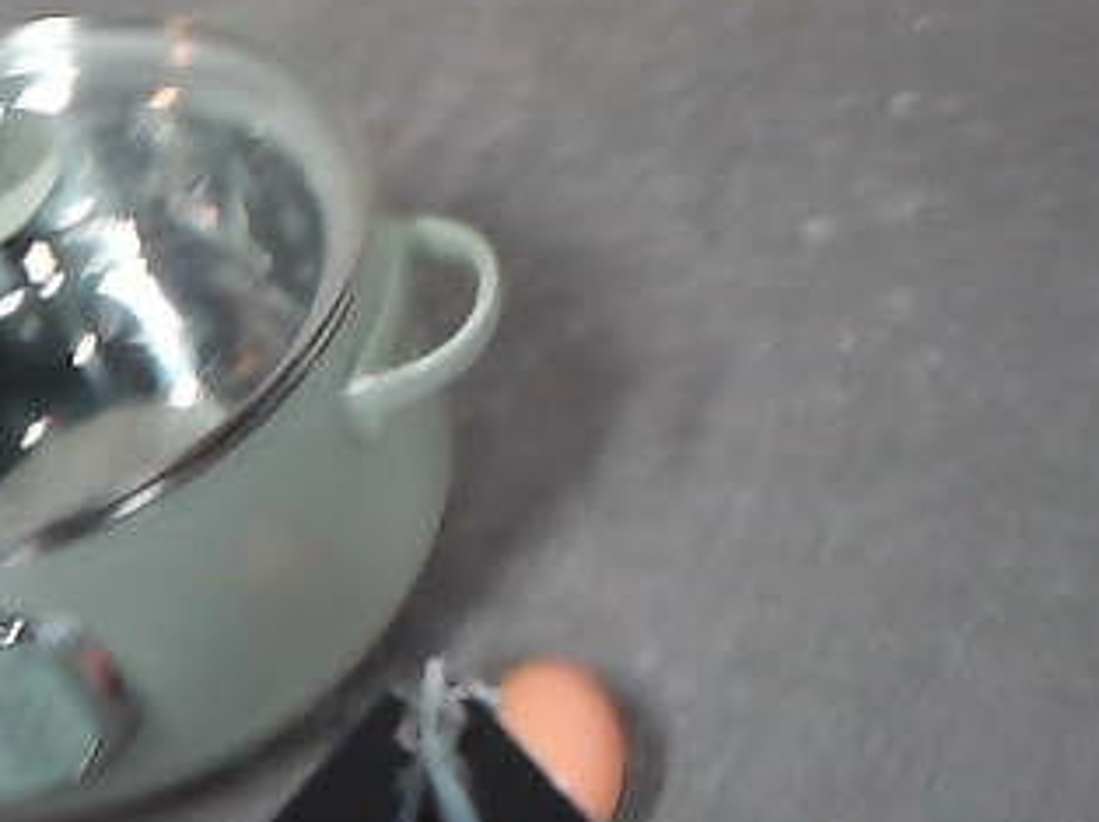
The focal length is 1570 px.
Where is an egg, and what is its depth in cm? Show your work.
Pixel: (568, 732)
Endpoints: (517, 666), (625, 781)
Apparent span = sqrt((625 - 517)^2 + (781 - 666)^2) = 158 px
Physical span: about 4.4 cm
Depth = focal length * physical span / apparent span = 1570 * 4.4 / 158 = 43.7 cm
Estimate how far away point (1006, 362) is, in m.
0.55
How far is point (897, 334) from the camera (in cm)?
56.4
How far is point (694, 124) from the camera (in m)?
0.66
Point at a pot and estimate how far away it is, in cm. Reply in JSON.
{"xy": [243, 547], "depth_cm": 41.9}
